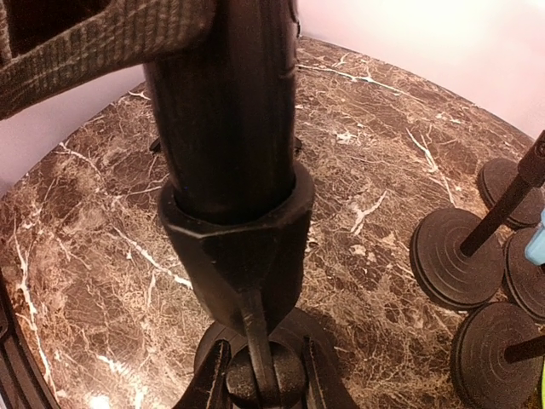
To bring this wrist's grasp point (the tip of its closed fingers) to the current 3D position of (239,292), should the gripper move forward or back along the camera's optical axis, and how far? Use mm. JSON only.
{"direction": "back", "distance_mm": 19}

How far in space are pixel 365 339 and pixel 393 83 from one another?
0.403m

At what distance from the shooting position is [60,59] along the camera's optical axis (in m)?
0.037

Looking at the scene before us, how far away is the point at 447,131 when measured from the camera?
1.176ft

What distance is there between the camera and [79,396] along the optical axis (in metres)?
0.202

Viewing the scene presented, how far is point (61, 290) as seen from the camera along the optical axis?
26.9 centimetres

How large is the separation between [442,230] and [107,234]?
366 mm

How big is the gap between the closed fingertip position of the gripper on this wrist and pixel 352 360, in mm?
163

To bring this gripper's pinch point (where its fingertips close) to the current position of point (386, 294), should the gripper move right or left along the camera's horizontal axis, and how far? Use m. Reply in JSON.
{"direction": "right", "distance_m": 0.112}

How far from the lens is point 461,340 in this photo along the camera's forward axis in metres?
0.197

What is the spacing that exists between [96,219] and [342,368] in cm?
31.9

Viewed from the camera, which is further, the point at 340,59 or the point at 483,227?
the point at 340,59

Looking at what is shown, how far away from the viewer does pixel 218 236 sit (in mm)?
66

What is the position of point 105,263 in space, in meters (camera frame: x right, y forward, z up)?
(-0.177, 0.286, -0.065)

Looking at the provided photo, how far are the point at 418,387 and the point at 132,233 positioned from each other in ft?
1.076

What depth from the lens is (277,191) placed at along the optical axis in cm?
6.7

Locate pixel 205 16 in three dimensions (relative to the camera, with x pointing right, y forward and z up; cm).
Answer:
(-0.9, 3.6, 2.8)

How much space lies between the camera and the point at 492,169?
0.292m

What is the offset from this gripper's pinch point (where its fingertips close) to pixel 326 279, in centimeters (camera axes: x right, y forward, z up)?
(5.7, 16.6, -1.7)

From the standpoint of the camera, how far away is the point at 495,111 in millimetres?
397

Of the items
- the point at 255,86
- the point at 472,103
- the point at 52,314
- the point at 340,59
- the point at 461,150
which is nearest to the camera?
the point at 255,86

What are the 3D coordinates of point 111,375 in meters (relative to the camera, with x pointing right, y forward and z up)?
(-0.144, 0.217, -0.160)

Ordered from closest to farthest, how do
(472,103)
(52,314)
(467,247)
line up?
(467,247), (52,314), (472,103)

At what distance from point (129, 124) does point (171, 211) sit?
0.424 metres

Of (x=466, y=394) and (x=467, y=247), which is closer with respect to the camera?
(x=466, y=394)

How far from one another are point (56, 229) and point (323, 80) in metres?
0.459
